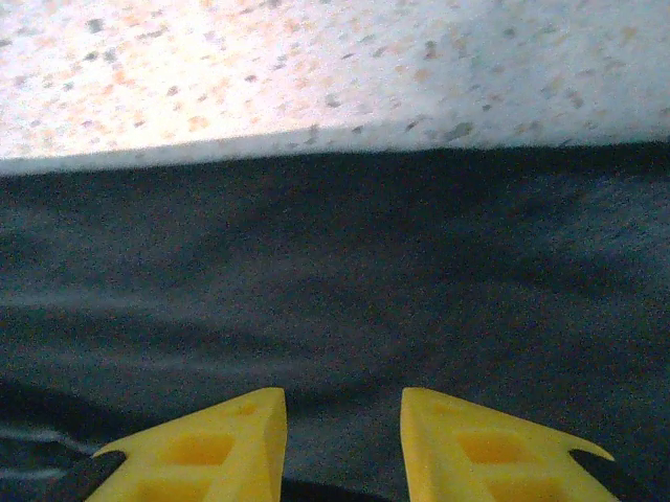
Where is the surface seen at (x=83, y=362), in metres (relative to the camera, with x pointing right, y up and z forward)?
(-0.110, -0.047, 0.176)

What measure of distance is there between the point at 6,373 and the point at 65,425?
40 mm

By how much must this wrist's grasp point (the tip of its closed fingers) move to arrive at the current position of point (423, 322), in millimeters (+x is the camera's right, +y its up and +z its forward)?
(25, 14, 30)

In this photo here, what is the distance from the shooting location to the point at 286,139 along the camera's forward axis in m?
0.115

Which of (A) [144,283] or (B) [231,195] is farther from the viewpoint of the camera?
(A) [144,283]

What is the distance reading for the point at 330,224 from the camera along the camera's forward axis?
0.120 m

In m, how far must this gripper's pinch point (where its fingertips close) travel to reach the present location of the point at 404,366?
0.043

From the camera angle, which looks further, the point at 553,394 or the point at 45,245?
the point at 45,245

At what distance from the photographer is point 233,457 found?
61mm

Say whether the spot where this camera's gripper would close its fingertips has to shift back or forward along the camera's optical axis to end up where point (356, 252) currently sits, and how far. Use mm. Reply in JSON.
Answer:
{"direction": "forward", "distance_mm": 27}

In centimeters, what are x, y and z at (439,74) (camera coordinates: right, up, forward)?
(2.5, 4.4, 9.8)

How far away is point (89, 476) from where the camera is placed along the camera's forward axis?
0.057m

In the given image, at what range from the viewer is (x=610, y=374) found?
0.369ft

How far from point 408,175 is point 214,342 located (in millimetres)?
93

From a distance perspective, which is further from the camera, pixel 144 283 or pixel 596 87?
pixel 144 283

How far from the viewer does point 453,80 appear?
0.098 meters

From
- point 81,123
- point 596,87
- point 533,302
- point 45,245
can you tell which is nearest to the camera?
point 596,87

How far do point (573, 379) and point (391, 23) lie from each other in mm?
108

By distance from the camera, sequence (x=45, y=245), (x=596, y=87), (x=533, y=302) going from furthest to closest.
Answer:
(x=45, y=245) → (x=533, y=302) → (x=596, y=87)

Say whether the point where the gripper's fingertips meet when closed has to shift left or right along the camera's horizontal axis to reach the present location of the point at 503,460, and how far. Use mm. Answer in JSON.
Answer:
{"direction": "right", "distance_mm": 27}

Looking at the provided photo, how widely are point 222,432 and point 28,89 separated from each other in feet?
0.441

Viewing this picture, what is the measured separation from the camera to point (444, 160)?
0.345 feet

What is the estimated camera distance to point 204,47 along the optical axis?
0.112m

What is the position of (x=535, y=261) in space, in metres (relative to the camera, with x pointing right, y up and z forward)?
(0.052, -0.002, 0.107)

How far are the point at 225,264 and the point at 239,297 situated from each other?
0.041ft

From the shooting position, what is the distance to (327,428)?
15.0 centimetres
